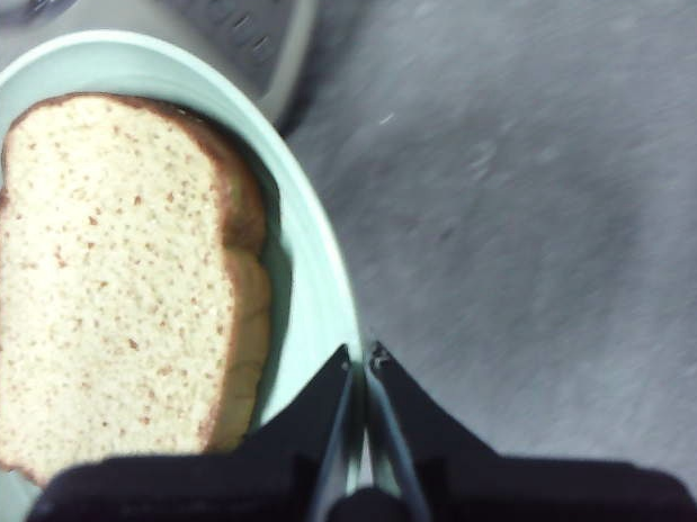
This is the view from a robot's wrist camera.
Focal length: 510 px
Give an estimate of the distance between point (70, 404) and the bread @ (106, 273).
Approximately 5.2 cm.

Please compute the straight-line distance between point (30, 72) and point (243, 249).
Close to 9.7 cm.

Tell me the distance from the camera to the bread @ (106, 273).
Around 17.4 cm.

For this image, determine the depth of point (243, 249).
Somewhere near 16.2 cm.

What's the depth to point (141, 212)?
Somewhere near 16.6 cm.

